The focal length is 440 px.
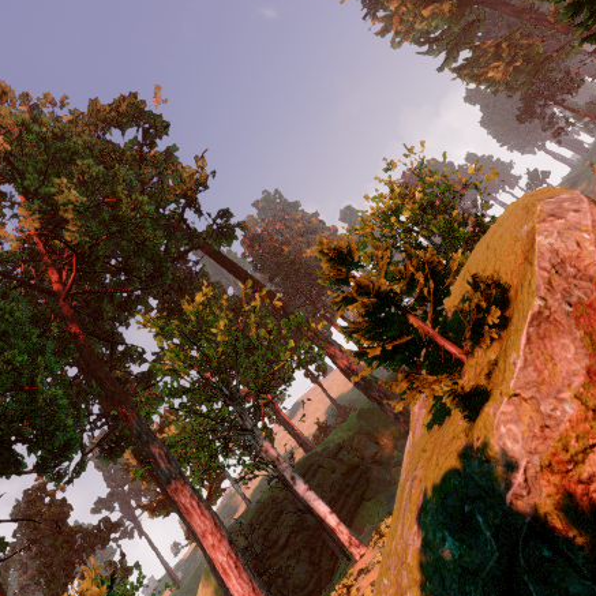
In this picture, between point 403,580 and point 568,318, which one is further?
point 403,580

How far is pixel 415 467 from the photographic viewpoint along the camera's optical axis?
8.64 meters

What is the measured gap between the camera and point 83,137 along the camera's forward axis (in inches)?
1129

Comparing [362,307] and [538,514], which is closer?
[538,514]

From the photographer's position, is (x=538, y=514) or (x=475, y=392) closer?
(x=538, y=514)

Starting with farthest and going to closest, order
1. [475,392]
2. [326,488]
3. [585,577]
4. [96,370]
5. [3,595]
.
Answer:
[326,488] > [96,370] > [3,595] > [475,392] > [585,577]

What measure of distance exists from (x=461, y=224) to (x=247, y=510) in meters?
29.6

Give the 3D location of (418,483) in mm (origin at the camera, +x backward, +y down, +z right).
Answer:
(-8071, 3156, 2020)

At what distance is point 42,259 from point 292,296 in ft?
133

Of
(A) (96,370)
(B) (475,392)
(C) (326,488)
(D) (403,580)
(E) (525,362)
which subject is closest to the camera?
(E) (525,362)

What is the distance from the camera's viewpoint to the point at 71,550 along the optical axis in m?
47.1

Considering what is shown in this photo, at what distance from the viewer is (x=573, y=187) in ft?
237

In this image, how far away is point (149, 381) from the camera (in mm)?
33351

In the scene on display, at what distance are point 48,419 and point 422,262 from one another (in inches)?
645

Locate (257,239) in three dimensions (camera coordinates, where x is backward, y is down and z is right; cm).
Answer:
(-6612, -927, -656)

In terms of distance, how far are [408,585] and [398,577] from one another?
1.57ft

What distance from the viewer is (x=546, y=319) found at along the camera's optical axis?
21.1 feet

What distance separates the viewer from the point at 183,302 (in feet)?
81.8

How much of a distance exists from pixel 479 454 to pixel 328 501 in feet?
102

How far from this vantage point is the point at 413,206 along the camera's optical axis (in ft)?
55.6

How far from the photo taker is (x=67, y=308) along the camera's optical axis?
23.7 meters

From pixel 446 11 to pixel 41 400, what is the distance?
208 feet

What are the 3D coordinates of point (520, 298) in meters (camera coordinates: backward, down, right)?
(-7.13, -0.05, 3.41)
